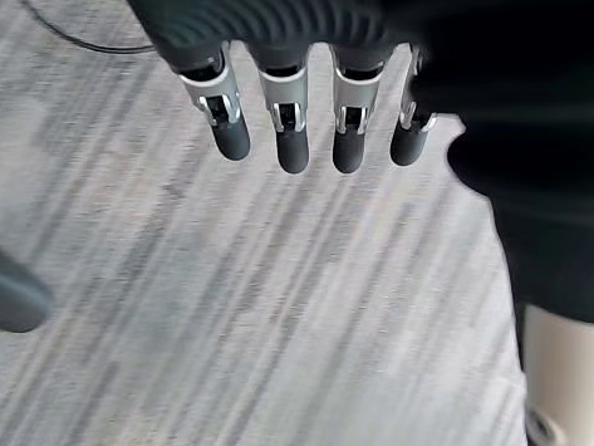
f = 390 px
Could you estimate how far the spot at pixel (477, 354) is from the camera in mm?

711 mm

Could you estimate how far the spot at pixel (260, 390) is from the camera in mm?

507 mm

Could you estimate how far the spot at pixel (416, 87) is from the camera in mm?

66 mm

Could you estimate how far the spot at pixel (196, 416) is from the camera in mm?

474 mm

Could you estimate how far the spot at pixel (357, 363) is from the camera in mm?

574 mm

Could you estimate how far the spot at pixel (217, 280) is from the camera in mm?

466 mm

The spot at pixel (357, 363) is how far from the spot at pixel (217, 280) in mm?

256 mm

